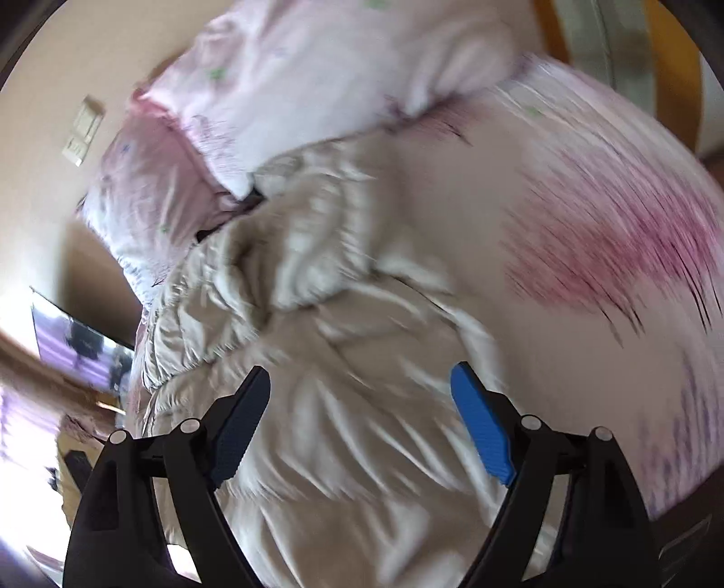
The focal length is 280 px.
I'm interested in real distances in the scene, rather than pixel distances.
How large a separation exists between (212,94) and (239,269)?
310 millimetres

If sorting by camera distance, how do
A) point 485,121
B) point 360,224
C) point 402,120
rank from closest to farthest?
point 360,224, point 485,121, point 402,120

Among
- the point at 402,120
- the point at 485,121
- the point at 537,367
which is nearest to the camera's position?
the point at 537,367

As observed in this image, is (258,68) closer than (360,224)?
No

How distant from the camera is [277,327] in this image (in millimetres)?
218

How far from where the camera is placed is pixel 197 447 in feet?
0.20

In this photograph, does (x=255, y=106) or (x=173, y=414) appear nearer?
(x=173, y=414)

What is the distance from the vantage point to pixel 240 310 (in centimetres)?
25.0

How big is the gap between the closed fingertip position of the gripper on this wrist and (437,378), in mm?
49

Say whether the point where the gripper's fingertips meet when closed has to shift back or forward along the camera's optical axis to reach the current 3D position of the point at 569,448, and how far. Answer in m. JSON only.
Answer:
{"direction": "back", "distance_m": 0.071}

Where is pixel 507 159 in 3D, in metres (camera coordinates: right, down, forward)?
(0.151, -0.138, 0.231)

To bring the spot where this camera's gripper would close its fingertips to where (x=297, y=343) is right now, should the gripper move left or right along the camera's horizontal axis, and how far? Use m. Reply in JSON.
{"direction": "left", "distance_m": 0.046}

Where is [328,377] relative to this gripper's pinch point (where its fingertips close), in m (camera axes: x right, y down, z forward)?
(-0.020, 0.015, 0.040)

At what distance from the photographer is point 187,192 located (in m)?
0.45

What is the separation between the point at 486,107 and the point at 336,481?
426mm

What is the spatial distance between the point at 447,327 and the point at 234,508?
0.21 meters

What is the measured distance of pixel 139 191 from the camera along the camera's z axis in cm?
41.7

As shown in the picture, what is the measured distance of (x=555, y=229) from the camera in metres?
0.18

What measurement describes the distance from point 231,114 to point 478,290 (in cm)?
41.8

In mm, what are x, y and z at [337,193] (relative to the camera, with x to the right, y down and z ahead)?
(-19, -92, 240)

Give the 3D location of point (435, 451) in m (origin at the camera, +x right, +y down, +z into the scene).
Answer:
(0.041, 0.083, 0.129)

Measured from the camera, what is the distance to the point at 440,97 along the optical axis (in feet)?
0.96

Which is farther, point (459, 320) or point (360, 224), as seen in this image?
point (360, 224)

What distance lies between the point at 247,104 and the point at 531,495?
1.542 ft

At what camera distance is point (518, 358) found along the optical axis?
0.16 meters

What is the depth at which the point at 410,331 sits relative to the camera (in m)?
0.17

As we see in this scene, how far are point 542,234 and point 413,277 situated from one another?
11.5 centimetres
